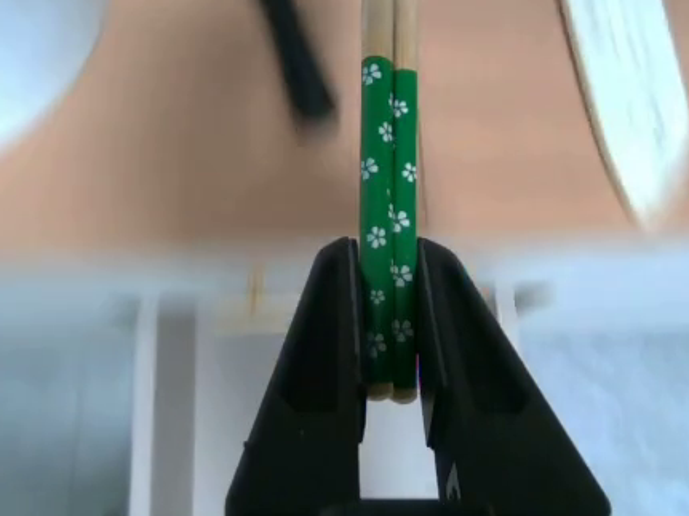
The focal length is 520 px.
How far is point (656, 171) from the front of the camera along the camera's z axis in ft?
0.752

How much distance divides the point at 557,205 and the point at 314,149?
108 mm

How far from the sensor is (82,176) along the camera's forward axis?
0.229 meters

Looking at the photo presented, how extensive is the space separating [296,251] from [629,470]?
91.0 centimetres

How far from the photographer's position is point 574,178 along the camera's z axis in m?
0.227

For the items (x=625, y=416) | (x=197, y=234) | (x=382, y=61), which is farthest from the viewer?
(x=625, y=416)

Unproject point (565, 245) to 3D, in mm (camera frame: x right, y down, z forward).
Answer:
(93, -5, 220)

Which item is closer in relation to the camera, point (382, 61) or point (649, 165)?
point (382, 61)

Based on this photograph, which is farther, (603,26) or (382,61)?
(603,26)

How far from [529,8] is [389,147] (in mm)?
167

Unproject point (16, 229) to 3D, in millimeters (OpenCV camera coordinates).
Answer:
(-140, -12, 222)

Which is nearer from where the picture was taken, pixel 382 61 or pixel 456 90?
pixel 382 61

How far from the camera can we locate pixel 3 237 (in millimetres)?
221

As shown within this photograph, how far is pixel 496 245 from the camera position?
0.219 meters

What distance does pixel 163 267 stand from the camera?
218 mm

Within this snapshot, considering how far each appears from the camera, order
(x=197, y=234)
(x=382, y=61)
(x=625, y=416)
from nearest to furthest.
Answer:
(x=382, y=61) → (x=197, y=234) → (x=625, y=416)

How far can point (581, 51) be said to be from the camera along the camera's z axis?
0.241 m

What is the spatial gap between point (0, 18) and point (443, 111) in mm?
202

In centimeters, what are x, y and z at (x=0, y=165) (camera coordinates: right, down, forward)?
(-15.3, -4.1, 23.1)

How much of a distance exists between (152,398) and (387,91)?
44.3cm

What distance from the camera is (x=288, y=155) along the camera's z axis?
23.0cm

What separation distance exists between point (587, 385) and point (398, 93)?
36.12 inches

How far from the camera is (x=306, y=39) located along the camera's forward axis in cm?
24.5
